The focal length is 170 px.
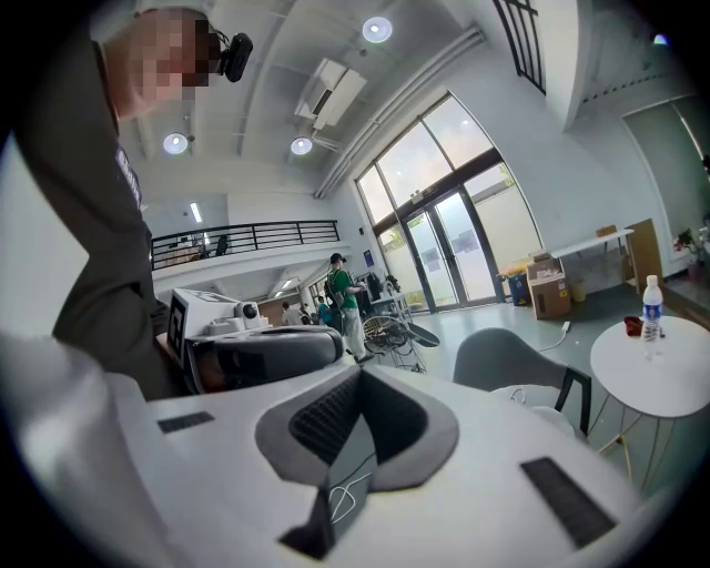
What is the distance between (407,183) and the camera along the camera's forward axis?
11.676 ft

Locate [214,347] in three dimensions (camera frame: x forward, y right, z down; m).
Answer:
(0.095, -0.107, 0.047)

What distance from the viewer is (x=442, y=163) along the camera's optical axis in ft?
9.356

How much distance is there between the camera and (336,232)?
5.267 m

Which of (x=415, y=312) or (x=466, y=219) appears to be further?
(x=415, y=312)

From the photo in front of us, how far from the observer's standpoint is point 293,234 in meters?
4.414

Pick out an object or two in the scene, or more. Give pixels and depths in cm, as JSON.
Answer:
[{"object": "chair", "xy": [505, 358], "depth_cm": 51.0}]

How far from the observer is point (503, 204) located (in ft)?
7.437

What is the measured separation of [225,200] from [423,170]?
5.190 metres

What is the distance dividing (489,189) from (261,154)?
568.1 cm

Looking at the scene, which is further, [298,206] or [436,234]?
[298,206]

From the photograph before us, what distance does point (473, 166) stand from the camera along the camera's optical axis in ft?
7.956

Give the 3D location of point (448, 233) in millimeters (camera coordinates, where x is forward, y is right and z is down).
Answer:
(3144, 1803, -1034)

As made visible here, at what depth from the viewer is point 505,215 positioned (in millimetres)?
2286

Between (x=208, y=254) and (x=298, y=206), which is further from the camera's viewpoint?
(x=298, y=206)

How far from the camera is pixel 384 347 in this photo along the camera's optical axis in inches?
62.69

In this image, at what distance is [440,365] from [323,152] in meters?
6.011

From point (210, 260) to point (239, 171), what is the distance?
8.998ft
